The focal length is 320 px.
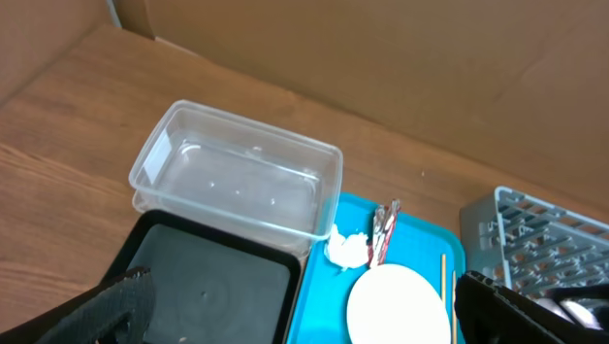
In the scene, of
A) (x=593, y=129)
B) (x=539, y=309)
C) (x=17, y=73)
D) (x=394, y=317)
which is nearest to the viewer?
(x=539, y=309)

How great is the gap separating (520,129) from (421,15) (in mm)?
357

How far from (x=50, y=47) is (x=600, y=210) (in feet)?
4.436

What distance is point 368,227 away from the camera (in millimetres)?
621

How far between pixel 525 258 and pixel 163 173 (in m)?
0.748

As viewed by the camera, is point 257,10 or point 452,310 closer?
point 452,310

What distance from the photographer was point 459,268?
616 millimetres

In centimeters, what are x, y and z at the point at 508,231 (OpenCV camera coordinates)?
(44.9, 13.1, 68.4)

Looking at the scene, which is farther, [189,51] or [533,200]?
[189,51]

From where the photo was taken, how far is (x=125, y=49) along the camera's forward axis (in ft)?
2.357

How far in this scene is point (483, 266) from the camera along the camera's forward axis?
58.1cm

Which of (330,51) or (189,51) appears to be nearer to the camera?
(330,51)

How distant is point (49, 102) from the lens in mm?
600

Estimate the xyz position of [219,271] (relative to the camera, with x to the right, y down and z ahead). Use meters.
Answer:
(-0.138, 0.161, 0.511)

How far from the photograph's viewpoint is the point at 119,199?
53.6 cm

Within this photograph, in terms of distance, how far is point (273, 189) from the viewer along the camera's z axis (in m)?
0.615

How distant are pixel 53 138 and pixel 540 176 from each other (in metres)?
1.076

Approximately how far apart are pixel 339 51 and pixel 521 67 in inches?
13.65

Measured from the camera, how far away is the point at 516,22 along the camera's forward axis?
1.720ft

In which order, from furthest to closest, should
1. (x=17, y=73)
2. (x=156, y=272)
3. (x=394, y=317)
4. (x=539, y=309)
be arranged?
(x=17, y=73)
(x=394, y=317)
(x=156, y=272)
(x=539, y=309)

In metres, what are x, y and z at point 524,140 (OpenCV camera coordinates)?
(0.505, -0.072, 0.714)

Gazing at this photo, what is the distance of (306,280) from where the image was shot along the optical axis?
0.535 meters

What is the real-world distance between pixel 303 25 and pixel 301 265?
465mm
